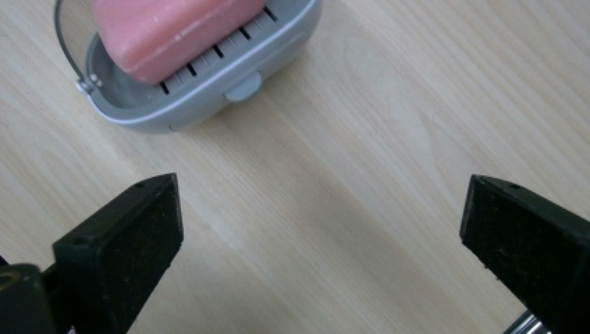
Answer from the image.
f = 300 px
Estimate the camera's range to the point at (452, 270).
1. 20.4 cm
2. 11.5 cm
Answer: 1
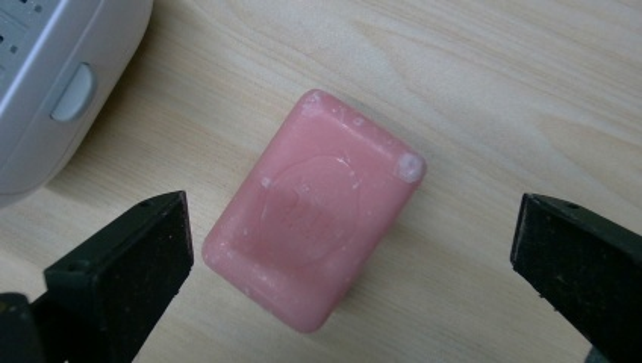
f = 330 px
Estimate the camera's range to the grey soap dish at (46, 83).
1. 16.9 cm
2. 10.6 cm
Answer: 2
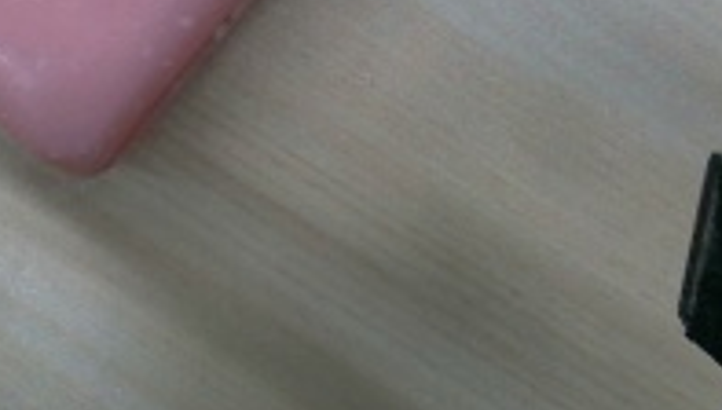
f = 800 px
Estimate the camera's range to the point at (324, 239).
1. 13.9 cm
2. 21.7 cm
3. 8.9 cm
4. 33.9 cm
Answer: 1
